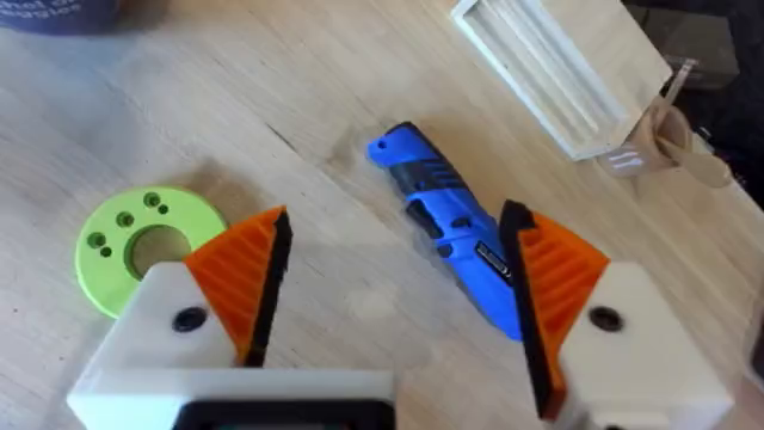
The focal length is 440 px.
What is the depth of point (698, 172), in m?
0.377
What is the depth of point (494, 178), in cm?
41.4
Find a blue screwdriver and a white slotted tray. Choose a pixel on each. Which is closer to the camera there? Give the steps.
Blue screwdriver: at (448, 221), depth ≈ 34.4 cm
White slotted tray: at (549, 72), depth ≈ 41.4 cm
Compare the depths: 34.4 < 41.4
Closer to the camera: blue screwdriver
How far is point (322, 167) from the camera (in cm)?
35.3
